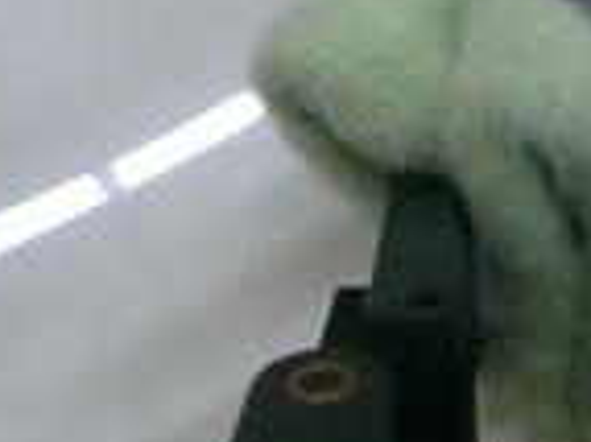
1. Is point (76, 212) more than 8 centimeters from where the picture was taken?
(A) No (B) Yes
(B)
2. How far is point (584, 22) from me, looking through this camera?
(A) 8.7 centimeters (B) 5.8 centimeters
(A)
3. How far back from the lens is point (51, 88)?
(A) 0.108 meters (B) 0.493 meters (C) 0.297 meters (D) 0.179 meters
(D)
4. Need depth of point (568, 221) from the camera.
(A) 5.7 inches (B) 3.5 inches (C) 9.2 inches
(B)
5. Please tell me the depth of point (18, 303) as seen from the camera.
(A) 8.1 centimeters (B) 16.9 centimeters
(B)
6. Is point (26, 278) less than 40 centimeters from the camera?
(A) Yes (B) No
(A)
